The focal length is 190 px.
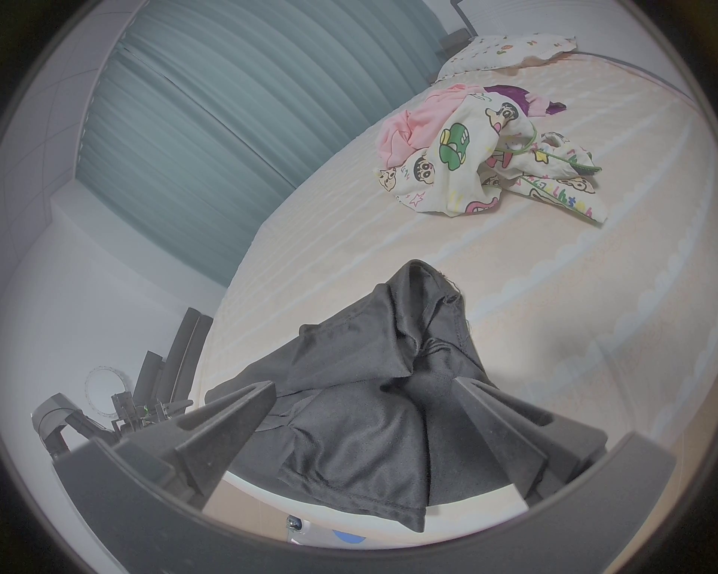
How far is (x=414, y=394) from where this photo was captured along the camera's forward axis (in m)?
0.132

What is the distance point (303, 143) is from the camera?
1.212 metres

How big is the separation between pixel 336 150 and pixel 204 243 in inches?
64.25

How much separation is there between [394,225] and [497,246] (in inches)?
5.91

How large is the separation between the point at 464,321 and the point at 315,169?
5.305 feet

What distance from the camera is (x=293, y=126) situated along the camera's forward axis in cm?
110.7

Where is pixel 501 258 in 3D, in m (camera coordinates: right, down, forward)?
(0.131, -0.027, 0.151)

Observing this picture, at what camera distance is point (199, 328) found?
1.739 meters

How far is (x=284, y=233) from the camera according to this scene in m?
0.676

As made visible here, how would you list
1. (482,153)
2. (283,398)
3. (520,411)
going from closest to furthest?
(520,411) → (482,153) → (283,398)

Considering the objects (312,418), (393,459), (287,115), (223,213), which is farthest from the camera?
(223,213)

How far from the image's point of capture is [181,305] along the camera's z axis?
1691 millimetres

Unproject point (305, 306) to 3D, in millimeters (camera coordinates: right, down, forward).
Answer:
(-88, 31, 317)

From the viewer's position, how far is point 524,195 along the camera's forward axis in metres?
0.159

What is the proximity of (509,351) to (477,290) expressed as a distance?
0.193ft

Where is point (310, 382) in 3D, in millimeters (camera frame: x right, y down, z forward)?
(-51, 101, 191)

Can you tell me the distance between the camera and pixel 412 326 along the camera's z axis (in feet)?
0.499

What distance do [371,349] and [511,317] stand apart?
4.56 inches

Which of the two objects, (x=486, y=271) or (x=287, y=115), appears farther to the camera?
(x=287, y=115)

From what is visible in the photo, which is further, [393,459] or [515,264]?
[515,264]

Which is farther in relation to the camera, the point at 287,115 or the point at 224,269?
the point at 224,269

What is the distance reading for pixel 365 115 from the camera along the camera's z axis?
110.3 cm
